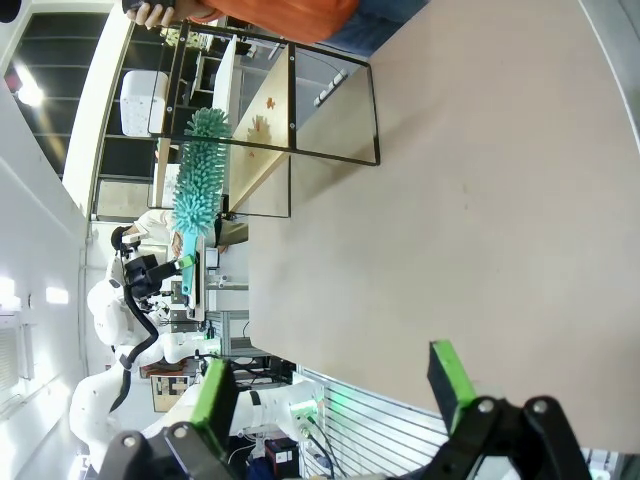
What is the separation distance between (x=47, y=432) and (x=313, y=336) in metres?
4.189

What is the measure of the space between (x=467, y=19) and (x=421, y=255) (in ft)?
1.110

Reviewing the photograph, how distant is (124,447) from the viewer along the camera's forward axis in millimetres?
85

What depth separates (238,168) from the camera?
2.599ft

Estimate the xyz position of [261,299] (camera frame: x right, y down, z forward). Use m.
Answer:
(-0.189, 0.167, 1.132)

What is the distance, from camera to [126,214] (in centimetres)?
544.4

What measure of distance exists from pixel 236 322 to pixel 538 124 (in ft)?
8.225

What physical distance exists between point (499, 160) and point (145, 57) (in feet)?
21.501

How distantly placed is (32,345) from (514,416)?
4.227m

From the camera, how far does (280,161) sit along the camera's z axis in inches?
22.06

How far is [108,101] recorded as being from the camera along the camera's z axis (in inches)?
192.38

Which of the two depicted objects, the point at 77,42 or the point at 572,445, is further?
the point at 77,42

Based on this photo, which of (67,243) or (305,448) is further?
(67,243)

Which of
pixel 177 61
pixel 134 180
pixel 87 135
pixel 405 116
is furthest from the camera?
pixel 134 180

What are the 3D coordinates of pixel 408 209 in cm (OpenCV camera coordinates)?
(12.8, -5.5, 51.2)

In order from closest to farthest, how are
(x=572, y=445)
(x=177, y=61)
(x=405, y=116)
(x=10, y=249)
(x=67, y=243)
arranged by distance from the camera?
(x=572, y=445), (x=177, y=61), (x=405, y=116), (x=10, y=249), (x=67, y=243)

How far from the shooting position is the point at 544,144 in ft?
1.010

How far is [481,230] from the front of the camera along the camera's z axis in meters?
0.387

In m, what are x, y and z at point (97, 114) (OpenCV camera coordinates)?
(-3.628, -2.163, 4.776)

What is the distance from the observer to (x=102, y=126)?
4.885 meters

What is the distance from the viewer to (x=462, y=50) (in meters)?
0.403

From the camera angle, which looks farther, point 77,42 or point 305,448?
point 77,42

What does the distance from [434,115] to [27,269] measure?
3.904 meters
